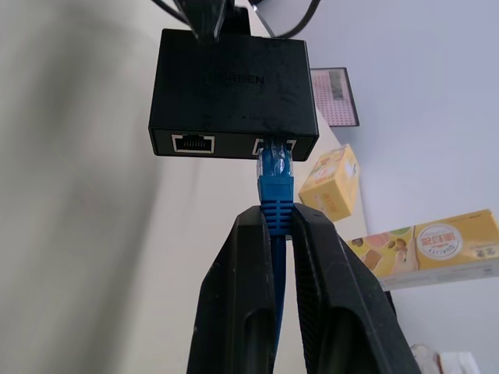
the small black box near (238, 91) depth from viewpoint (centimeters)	12.2
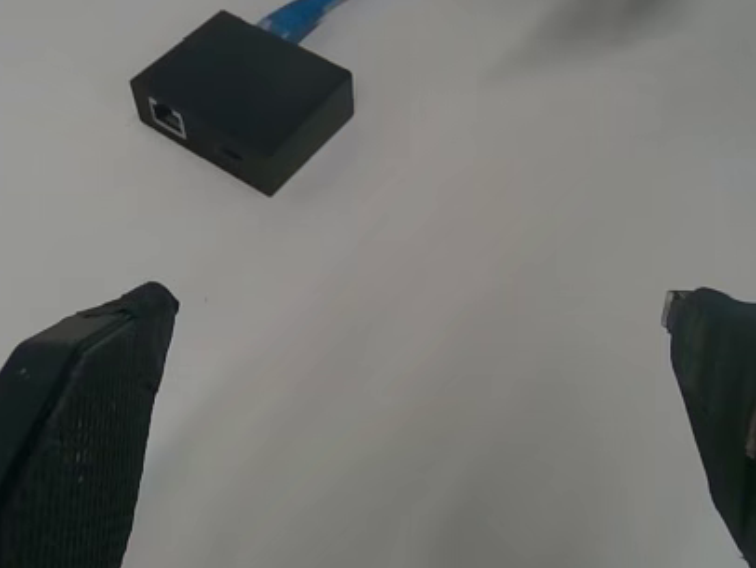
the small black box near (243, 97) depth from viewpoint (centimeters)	22.5
